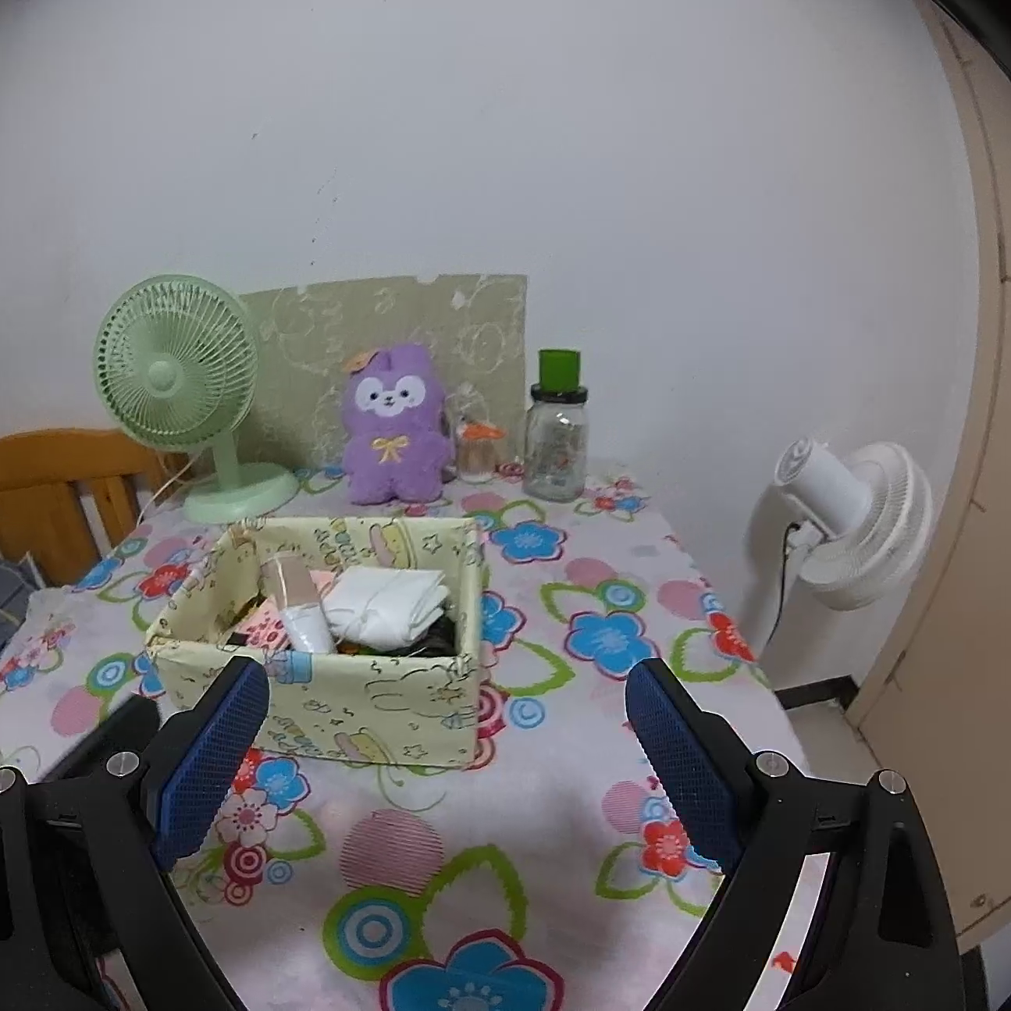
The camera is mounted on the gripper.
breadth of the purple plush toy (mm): 125
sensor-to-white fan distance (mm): 522
